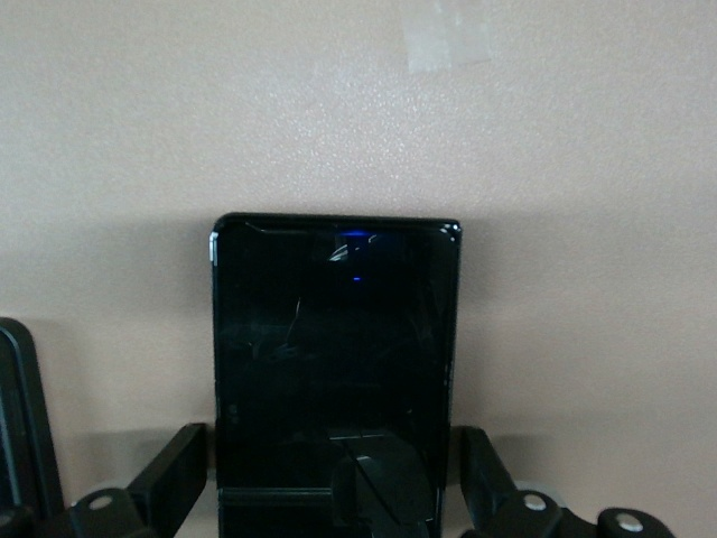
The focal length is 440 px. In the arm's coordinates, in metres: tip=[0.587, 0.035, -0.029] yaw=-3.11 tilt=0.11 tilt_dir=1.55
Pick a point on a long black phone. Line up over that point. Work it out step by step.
Long black phone: pixel (336, 359)
Spot straight below the gripper: (334, 438)
Error right in the picture ≈ 0.003 m
Error up in the picture ≈ 0.044 m
Picture right, in the arm's axes = (cos(yaw), sin(yaw)) = (cos(-3.11), sin(-3.11)) = (-1.000, -0.032)
Picture up, in the arm's axes = (-sin(yaw), cos(yaw)) = (0.032, -1.000)
Move = error right · picture right + error up · picture up = 0.003 · (-1.000, -0.032) + 0.044 · (0.032, -1.000) = (-0.002, -0.044) m
Target = tip + move = (0.587, 0.035) + (-0.002, -0.044) = (0.585, -0.009) m
Distance to move = √((-0.002)² + (-0.044)²) = 0.044 m
Already lined up (within 0.02 m)? 0.044 ≥ 0.02, so no
